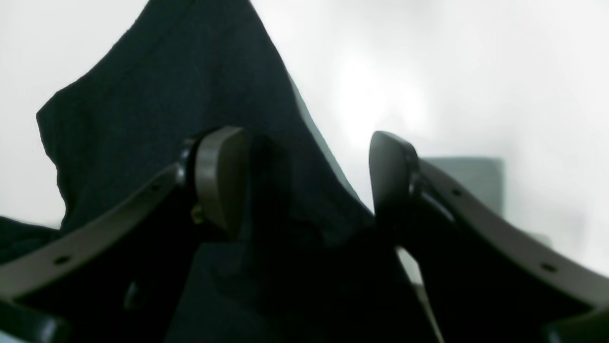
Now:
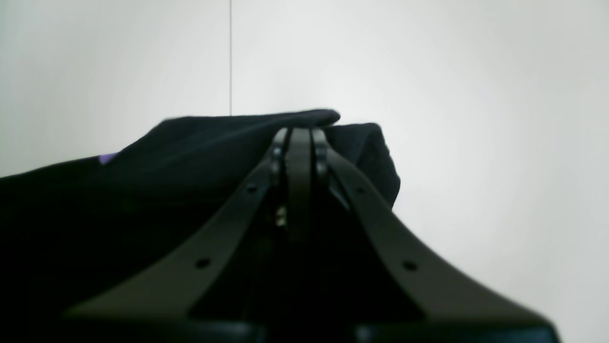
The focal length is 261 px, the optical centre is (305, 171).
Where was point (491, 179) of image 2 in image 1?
out of view
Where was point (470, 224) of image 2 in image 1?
out of view
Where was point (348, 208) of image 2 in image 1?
on the gripper
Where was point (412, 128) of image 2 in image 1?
out of view
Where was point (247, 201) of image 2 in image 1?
on the gripper
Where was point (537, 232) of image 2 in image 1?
out of view
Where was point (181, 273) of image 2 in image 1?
on the gripper
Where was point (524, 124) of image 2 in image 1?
out of view
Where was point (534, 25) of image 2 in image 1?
out of view
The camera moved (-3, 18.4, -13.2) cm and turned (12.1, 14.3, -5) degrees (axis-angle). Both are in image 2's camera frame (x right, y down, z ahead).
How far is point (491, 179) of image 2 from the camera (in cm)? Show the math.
In image 1: out of view, so can't triangulate
Depth by eye ≈ 23.9 cm
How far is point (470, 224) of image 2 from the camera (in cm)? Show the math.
In image 1: out of view, so can't triangulate
Depth by eye ≈ 23.4 cm
